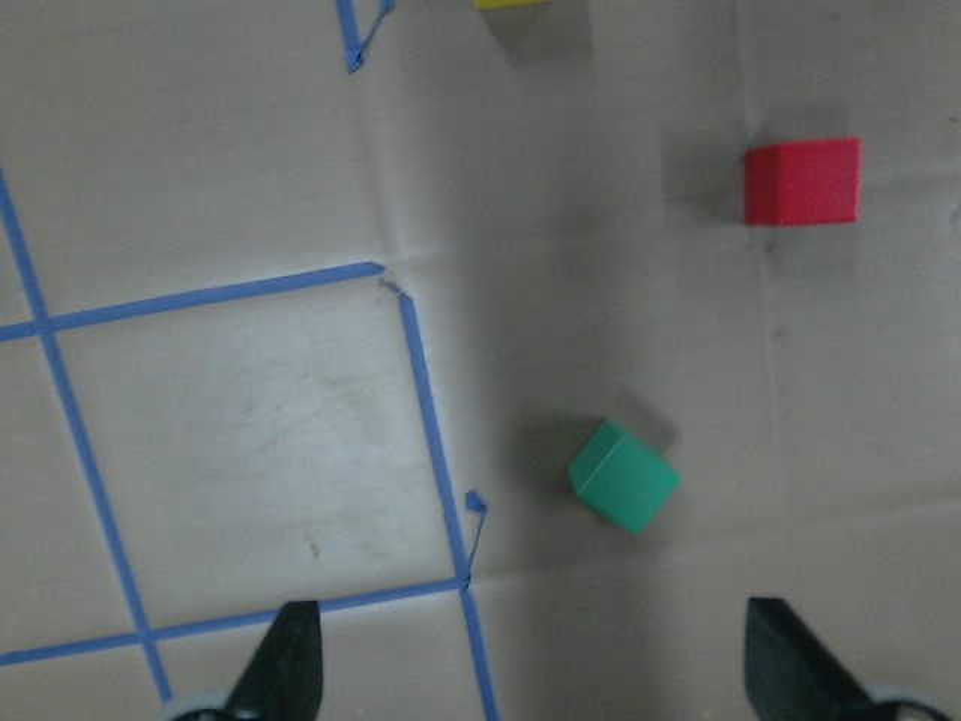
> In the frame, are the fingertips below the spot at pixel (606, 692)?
No.
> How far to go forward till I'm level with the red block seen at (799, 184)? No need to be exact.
26 centimeters from the fingertips.
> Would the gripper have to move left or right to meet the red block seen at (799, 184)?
Right, that's it.
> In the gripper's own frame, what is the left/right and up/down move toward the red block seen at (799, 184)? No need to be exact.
Move the gripper 17 centimeters right and 13 centimeters up.
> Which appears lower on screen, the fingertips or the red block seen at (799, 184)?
The fingertips are lower in the image.
